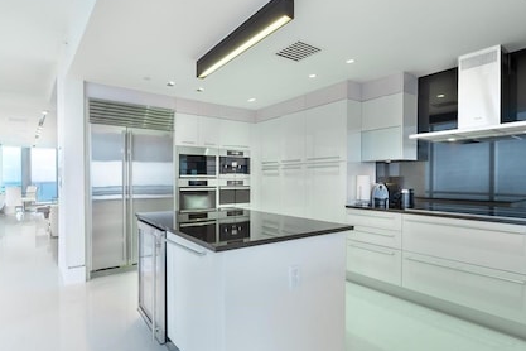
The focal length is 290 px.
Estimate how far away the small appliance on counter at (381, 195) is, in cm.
362.9
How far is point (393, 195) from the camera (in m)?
3.78
